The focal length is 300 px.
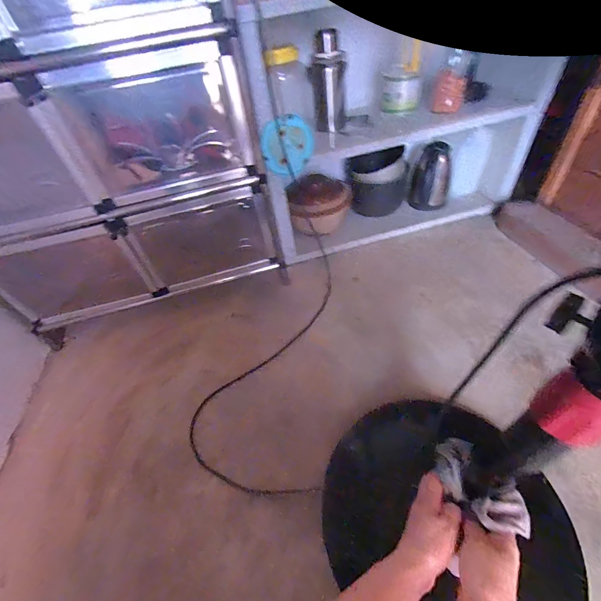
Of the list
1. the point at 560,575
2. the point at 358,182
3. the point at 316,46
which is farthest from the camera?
the point at 358,182

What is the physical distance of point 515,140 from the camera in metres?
1.00

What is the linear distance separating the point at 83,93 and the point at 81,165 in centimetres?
14.2

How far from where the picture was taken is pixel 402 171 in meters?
1.07

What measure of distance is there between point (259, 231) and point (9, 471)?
2.696ft

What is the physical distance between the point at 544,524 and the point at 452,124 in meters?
1.07

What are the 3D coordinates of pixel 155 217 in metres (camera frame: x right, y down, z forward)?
(-0.368, -0.212, 0.768)

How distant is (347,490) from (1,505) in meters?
0.74

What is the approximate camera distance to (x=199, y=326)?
0.98 metres

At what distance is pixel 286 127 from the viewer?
2.520ft

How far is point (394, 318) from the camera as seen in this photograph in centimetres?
90.6

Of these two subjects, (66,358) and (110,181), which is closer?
(110,181)

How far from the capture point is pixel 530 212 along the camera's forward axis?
997 millimetres

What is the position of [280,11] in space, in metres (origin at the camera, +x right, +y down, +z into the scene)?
(-0.042, -0.616, 0.644)

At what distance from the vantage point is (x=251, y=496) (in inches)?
24.58

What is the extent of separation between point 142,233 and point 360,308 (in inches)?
25.36

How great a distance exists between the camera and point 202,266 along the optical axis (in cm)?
91.6

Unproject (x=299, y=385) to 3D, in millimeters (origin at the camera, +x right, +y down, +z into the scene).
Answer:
(-3, 220, 780)

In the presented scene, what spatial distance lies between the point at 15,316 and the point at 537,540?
1.32 meters

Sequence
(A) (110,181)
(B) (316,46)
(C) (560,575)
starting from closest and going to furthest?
(C) (560,575), (A) (110,181), (B) (316,46)

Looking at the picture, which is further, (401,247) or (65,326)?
(401,247)

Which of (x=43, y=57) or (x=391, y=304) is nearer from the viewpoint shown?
(x=43, y=57)

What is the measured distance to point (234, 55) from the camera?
0.59 m
